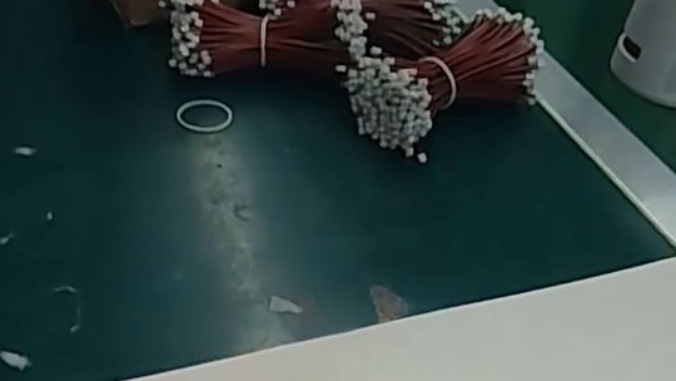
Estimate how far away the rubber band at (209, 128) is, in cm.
44.8
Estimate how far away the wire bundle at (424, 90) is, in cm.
45.0
